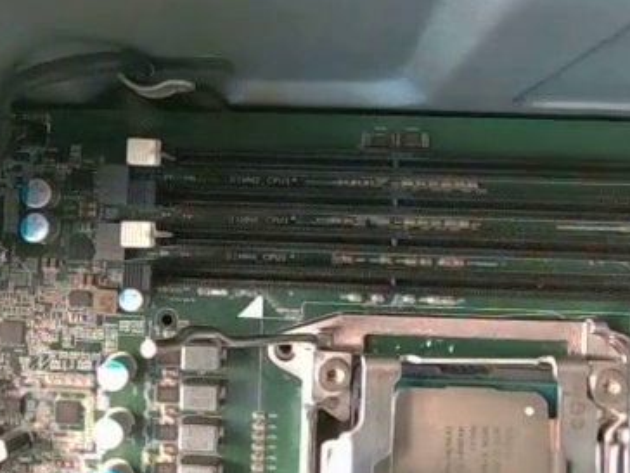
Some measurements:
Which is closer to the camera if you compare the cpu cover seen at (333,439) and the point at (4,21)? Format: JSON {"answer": "point at (4,21)"}
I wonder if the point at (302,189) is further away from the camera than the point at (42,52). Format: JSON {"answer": true}
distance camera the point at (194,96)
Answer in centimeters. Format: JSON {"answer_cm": 17.7}
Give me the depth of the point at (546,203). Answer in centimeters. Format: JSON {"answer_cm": 18.1}
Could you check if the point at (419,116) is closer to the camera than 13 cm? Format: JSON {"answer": false}
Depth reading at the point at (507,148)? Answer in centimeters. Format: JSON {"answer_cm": 18.1}
